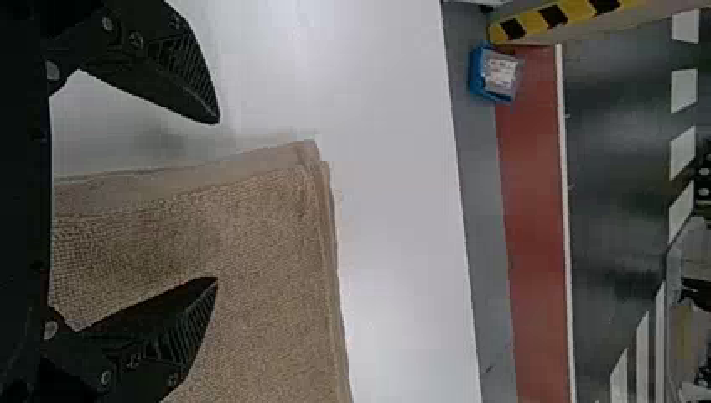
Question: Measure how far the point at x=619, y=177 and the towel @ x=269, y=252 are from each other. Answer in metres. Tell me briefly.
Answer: The distance is about 4.079 metres.

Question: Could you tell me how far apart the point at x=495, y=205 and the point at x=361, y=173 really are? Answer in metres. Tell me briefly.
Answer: 1.868 metres or so.

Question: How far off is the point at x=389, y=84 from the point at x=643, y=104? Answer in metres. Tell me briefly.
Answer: That's roughly 4.786 metres.

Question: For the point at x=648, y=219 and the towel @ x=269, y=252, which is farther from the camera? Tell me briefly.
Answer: I'd go with the point at x=648, y=219.

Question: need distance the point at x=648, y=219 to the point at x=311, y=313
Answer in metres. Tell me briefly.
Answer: Looks like 5.247 metres.

